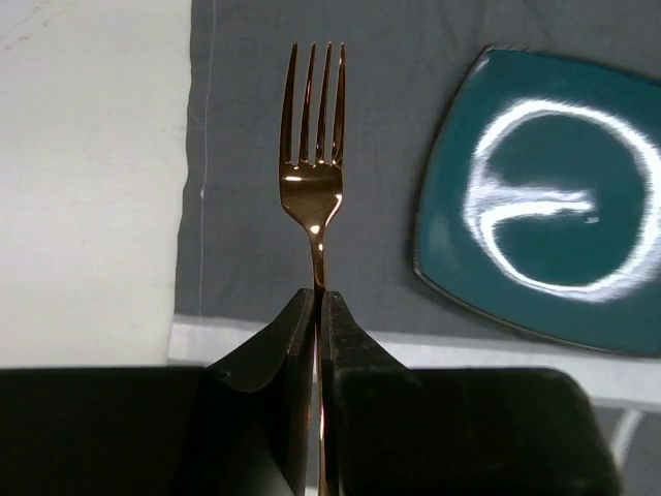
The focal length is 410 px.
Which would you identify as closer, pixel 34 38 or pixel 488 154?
pixel 488 154

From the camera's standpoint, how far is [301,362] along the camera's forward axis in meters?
0.092

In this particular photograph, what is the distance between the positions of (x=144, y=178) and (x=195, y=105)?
6.6 cm

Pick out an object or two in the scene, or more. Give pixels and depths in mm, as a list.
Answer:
- grey striped placemat (248, 154): 287 mm
- copper fork (312, 186): 144 mm
- teal square plate (547, 196): 259 mm

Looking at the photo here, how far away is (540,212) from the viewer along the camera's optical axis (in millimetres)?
259

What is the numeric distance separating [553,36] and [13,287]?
426mm

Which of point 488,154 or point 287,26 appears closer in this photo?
point 488,154

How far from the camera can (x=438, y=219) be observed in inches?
10.24

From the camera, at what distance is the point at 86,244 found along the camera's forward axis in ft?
0.977

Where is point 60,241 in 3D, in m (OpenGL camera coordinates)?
(-0.204, 0.009, -0.299)

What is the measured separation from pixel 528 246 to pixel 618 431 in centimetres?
13.1

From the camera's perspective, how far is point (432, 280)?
0.256 metres

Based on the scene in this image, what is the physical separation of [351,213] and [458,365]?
0.124 metres

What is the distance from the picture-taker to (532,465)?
0.029m

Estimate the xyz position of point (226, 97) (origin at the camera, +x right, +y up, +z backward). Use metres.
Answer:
(-0.078, 0.114, -0.293)

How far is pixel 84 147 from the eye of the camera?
11.97 inches

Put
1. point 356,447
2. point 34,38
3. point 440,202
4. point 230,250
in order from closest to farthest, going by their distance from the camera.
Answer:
1. point 356,447
2. point 440,202
3. point 230,250
4. point 34,38

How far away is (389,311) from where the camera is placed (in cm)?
27.2
